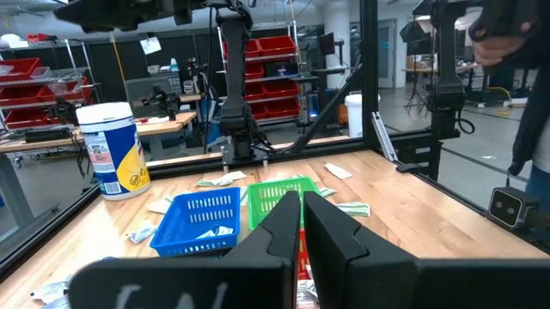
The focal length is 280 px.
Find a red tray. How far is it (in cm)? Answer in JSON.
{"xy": [285, 88], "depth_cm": 368.6}
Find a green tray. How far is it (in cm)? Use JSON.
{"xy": [266, 192], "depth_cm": 49.6}
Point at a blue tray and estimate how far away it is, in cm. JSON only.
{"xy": [201, 210], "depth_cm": 48.4}
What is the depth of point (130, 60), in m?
3.477
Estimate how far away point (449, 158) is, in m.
2.732
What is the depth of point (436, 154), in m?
0.799
